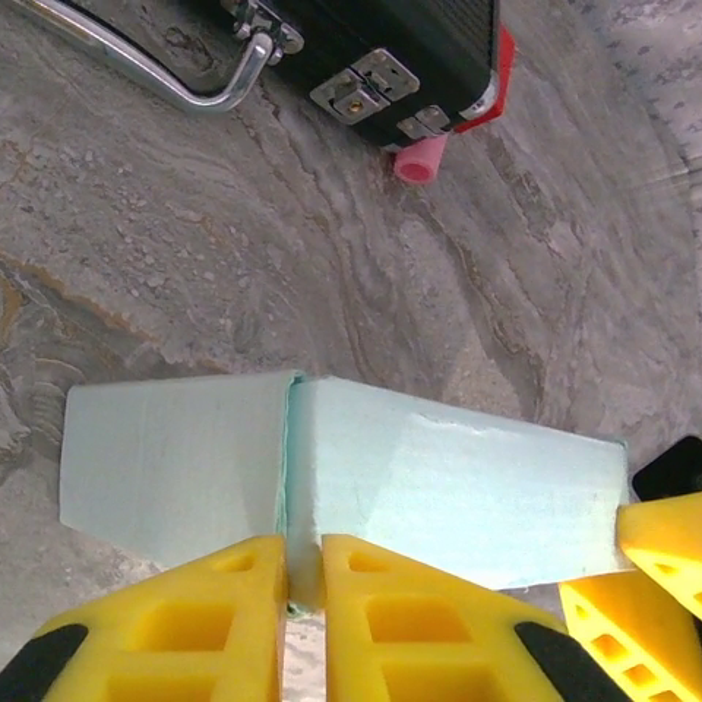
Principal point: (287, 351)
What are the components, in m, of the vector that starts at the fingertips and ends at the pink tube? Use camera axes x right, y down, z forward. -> (0.063, -0.129, 0.190)
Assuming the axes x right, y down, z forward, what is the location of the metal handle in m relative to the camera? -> (-0.049, -0.095, 0.195)
